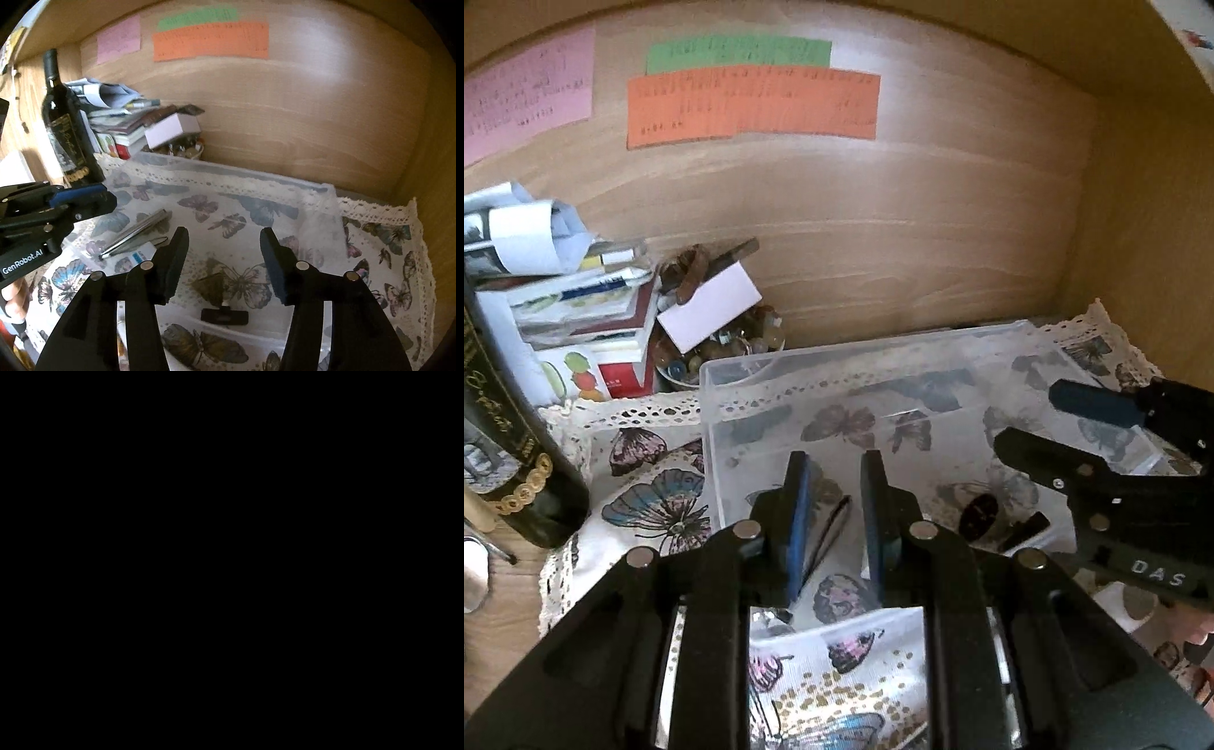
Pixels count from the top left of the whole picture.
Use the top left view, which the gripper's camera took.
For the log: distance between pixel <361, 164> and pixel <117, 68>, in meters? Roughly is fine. 0.53 meters
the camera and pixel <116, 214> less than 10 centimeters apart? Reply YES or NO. NO
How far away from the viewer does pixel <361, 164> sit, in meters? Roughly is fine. 0.25 meters
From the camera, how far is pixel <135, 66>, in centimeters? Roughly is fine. 26 centimeters
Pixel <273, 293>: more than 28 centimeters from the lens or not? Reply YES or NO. NO
